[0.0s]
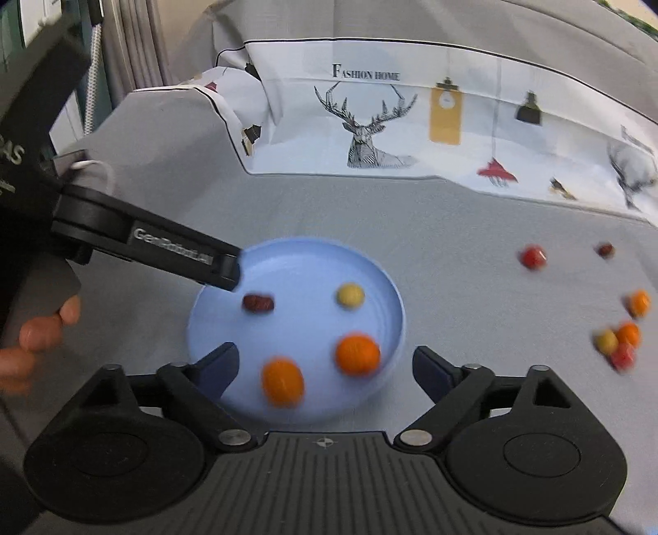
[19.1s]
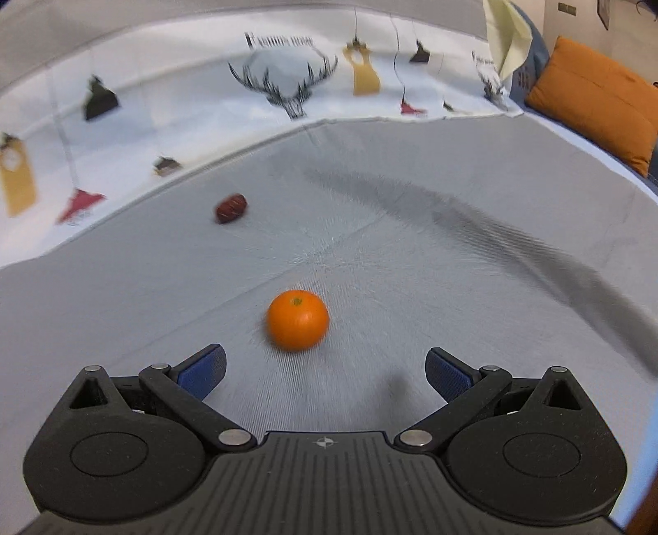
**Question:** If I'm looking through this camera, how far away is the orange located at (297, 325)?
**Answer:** 17.1cm

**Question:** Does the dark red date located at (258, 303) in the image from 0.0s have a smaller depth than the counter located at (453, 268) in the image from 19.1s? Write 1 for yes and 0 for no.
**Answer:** 0

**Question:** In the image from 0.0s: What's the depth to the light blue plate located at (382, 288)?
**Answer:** 30.0cm

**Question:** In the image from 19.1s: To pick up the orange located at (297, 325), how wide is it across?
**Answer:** 3.8cm

